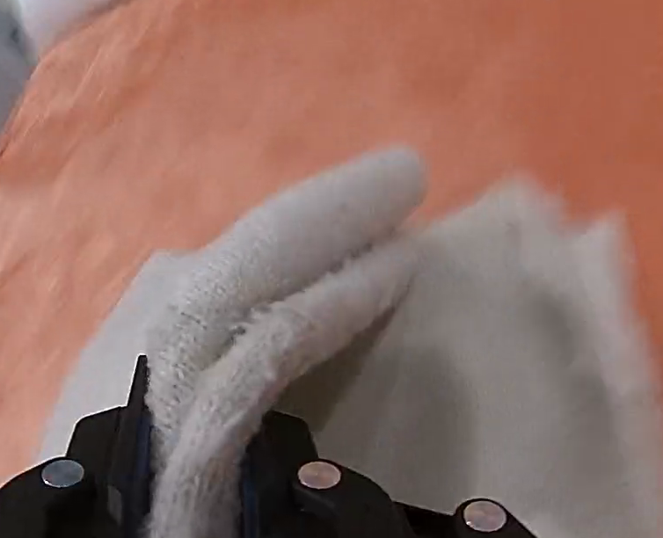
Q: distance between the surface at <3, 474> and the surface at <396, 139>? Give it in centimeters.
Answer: Just about 41.9 centimeters.
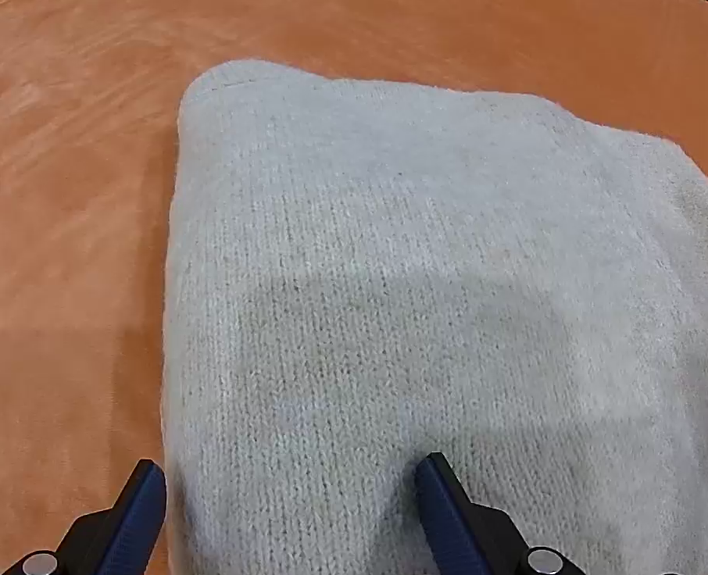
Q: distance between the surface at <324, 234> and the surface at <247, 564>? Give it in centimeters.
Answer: Just about 9.6 centimeters.
